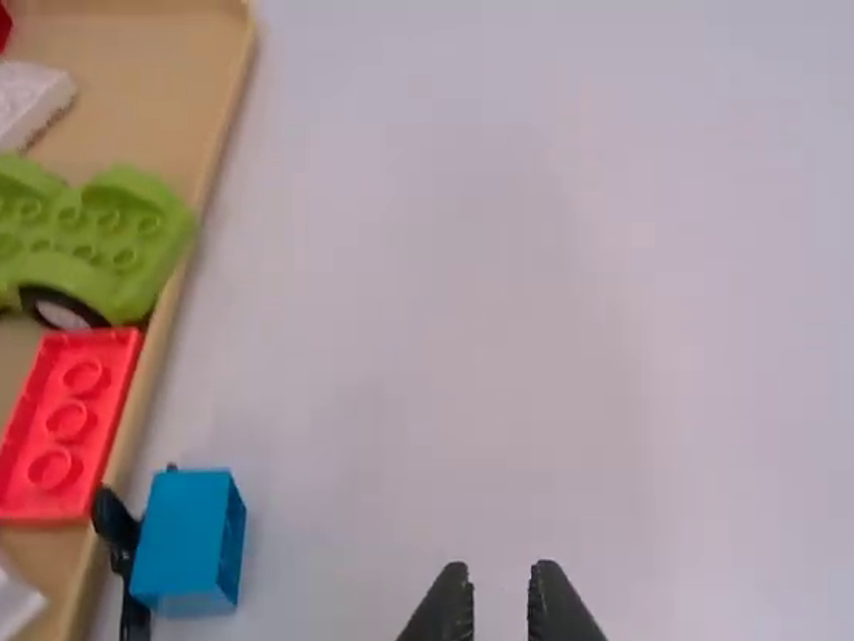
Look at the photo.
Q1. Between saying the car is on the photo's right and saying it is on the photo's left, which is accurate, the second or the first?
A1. the second

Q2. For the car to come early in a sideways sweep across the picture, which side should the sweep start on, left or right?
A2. left

